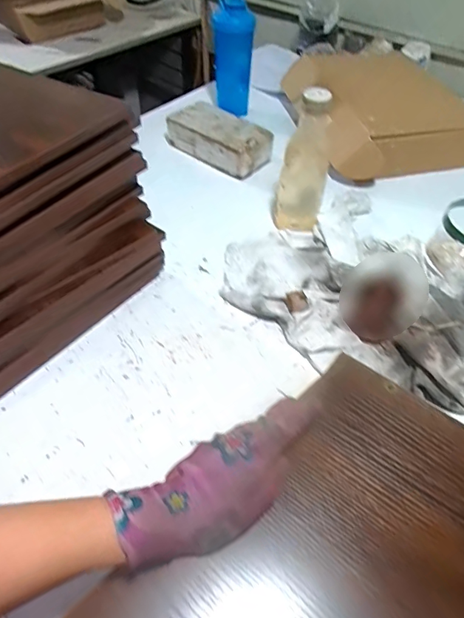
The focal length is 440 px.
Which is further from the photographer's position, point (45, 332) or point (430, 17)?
point (430, 17)

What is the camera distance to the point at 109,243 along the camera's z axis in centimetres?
57.7

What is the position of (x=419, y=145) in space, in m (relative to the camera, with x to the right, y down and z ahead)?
(0.355, -0.310, 0.842)

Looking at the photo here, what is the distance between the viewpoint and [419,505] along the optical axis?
371 millimetres

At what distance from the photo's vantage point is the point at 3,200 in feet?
1.354

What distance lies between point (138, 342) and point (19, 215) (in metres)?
0.229

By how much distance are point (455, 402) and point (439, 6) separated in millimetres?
1155

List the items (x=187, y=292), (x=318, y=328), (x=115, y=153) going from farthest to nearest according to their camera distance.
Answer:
(x=187, y=292)
(x=318, y=328)
(x=115, y=153)

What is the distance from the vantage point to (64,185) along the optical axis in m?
0.474

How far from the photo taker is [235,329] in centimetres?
62.1

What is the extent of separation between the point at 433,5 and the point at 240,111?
25.43 inches

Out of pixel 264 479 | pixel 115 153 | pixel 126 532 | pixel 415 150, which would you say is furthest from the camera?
pixel 415 150

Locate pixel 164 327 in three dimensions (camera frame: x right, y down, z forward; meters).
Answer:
(-0.093, 0.026, 0.616)

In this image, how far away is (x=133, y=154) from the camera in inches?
21.41

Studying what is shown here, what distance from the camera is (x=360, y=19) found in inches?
48.59

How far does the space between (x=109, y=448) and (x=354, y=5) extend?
1.296m

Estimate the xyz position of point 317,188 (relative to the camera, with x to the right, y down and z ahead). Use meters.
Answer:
(0.137, -0.192, 0.707)

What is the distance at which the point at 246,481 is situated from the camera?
34.4 centimetres

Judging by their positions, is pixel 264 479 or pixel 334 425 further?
pixel 334 425

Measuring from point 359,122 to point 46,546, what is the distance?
31.56 inches

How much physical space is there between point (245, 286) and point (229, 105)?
1.829ft

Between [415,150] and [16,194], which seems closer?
[16,194]

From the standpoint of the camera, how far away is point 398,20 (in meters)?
1.230
